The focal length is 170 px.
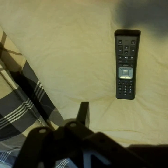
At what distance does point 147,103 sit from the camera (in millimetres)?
439

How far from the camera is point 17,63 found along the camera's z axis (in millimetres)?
557

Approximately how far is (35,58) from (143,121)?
0.34 m

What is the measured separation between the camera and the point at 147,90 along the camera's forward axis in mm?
413

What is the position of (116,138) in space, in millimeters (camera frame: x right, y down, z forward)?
(108, 181, 555)

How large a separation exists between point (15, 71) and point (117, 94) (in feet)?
1.13

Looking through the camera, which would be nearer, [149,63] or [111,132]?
[149,63]

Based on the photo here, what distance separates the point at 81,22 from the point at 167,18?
17.1cm

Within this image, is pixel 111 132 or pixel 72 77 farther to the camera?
pixel 111 132

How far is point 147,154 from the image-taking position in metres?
0.09

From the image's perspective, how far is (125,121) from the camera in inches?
19.72

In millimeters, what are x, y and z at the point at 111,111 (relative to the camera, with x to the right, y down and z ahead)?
(81, 79, 490)

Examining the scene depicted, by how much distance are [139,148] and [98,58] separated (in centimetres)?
31.4

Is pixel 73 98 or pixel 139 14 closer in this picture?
pixel 139 14

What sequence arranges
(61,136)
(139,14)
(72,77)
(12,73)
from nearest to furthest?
(61,136)
(139,14)
(72,77)
(12,73)

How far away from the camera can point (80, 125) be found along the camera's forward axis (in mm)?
116

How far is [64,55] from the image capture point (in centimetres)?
41.4

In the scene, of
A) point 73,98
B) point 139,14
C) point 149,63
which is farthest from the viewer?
point 73,98

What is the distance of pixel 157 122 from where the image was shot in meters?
0.47

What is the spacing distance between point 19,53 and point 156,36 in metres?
0.39

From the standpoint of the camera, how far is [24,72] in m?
0.57

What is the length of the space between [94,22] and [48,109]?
1.375 ft

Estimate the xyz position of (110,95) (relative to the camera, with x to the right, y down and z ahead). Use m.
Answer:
(0.070, 0.032, 0.456)
